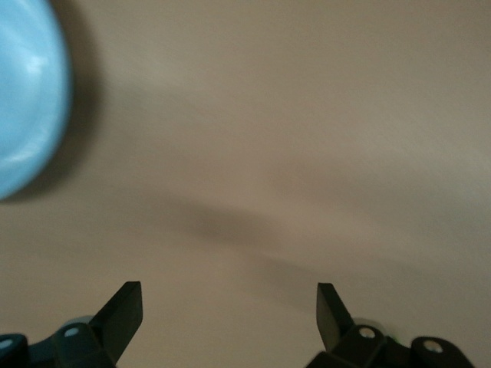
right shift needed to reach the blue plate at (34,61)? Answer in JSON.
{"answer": false}
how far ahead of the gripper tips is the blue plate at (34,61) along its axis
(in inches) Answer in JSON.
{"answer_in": 2.6}
